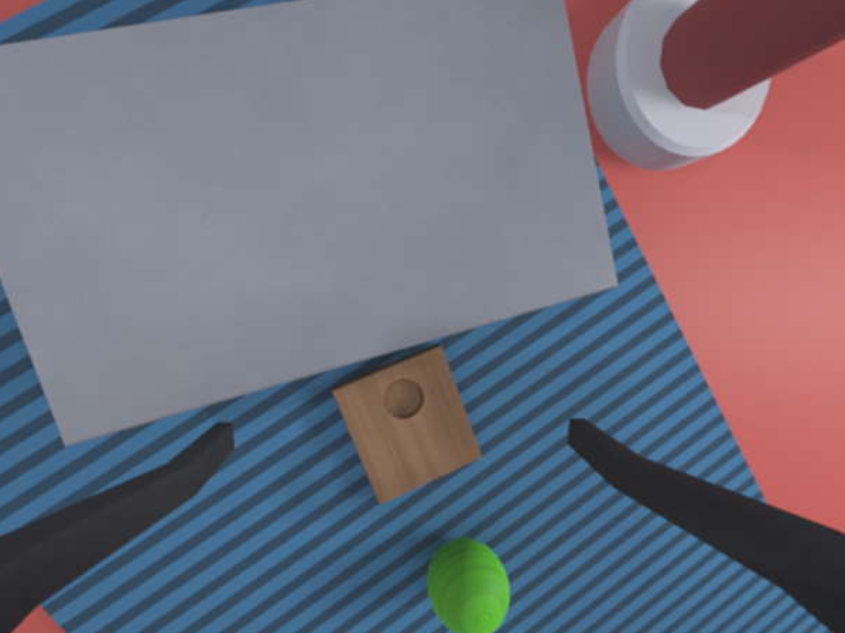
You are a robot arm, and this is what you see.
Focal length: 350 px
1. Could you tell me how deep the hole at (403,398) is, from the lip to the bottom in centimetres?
Approximately 0.6 centimetres
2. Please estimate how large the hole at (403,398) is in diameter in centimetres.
Approximately 2.0 centimetres
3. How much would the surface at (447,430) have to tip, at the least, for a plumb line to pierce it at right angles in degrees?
Approximately 0 degrees
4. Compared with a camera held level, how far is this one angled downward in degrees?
Approximately 76 degrees
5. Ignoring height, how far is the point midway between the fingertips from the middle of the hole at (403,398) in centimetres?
Approximately 1.2 centimetres
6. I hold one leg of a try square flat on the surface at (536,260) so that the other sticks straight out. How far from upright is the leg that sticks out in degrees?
Approximately 0 degrees
